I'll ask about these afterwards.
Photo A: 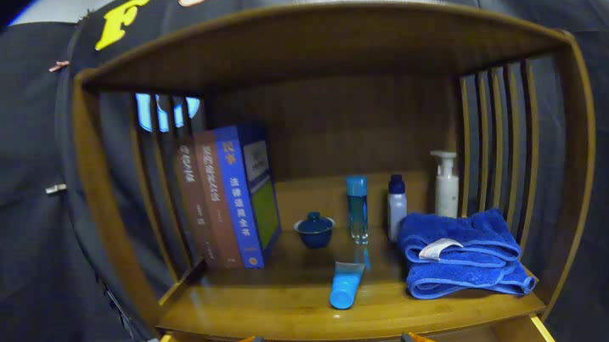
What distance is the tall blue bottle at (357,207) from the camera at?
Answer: around 489 mm
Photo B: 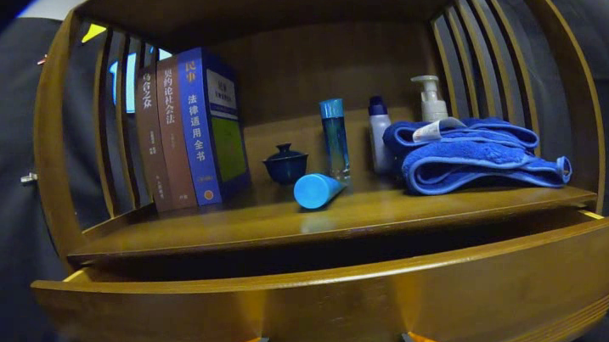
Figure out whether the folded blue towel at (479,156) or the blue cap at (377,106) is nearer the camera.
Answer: the folded blue towel
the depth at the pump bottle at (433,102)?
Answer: around 418 mm
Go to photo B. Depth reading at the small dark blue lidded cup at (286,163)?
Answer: around 413 mm
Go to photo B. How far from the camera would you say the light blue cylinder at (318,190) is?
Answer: around 238 mm
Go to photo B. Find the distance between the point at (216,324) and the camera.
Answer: around 116 mm
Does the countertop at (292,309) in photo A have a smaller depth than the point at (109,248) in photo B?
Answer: no
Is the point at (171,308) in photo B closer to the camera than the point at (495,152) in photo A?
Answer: yes
